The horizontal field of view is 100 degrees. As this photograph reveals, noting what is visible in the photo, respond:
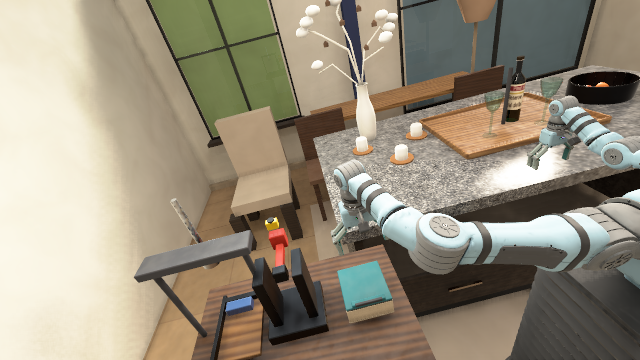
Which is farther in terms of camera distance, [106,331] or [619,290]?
[106,331]

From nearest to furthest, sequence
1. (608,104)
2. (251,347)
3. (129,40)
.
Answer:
(251,347), (608,104), (129,40)

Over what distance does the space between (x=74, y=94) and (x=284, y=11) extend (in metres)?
1.941

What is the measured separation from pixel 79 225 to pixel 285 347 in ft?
5.093

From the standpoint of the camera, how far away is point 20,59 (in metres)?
1.492

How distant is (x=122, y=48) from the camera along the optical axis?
2443mm

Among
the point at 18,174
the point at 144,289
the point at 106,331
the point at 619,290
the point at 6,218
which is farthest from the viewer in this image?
the point at 144,289

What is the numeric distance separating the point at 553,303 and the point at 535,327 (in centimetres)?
16.5

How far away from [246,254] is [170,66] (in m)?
2.905

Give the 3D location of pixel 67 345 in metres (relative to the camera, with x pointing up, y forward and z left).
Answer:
(-0.836, 1.353, 1.275)

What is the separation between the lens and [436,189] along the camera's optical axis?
117.3cm

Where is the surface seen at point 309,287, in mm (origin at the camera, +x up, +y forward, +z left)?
(-310, 774, 30)

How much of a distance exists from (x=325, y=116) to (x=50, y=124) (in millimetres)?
1851

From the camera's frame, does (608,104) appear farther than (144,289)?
No

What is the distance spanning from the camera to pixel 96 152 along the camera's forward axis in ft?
6.058

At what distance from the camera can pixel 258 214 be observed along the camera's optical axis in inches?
110.84

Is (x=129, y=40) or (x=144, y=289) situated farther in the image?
(x=129, y=40)

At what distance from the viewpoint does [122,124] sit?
2180mm

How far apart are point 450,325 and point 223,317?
4.260 ft

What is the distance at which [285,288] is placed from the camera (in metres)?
0.975

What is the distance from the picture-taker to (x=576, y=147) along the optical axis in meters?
1.201

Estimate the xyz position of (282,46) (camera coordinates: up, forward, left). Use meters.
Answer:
(1.374, 2.758, 0.386)

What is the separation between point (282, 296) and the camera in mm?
885
